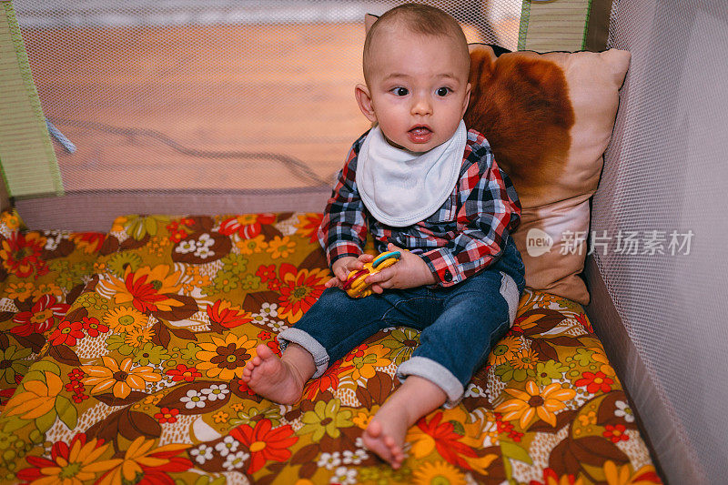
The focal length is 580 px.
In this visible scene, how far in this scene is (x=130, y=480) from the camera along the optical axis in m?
0.79

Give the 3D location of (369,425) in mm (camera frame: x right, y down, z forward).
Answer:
(8, 244, 772)

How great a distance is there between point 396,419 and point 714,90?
631 millimetres

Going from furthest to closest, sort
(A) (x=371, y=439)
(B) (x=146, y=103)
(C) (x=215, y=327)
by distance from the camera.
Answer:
1. (B) (x=146, y=103)
2. (C) (x=215, y=327)
3. (A) (x=371, y=439)

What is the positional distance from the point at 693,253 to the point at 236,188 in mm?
1060

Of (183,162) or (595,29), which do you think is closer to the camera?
(595,29)

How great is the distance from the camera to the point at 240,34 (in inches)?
54.2

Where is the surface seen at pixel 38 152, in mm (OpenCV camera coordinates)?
(-812, -225, 1448)

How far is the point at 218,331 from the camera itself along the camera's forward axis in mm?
1098

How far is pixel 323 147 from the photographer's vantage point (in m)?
1.57

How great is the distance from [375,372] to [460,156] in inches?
16.1

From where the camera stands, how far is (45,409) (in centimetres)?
90

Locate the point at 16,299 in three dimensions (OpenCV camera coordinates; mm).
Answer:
(-751, 124, 1254)

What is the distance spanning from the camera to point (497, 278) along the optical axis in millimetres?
1036

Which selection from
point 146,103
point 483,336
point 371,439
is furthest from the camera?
point 146,103

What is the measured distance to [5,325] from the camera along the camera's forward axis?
1181 millimetres

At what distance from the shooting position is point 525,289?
1.15m

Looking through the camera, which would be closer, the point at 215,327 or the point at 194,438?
the point at 194,438

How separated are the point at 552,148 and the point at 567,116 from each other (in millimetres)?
64

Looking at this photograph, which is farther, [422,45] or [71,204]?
[71,204]

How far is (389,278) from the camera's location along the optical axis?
0.98 m

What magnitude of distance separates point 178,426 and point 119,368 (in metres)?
0.20

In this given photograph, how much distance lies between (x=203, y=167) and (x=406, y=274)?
2.51ft
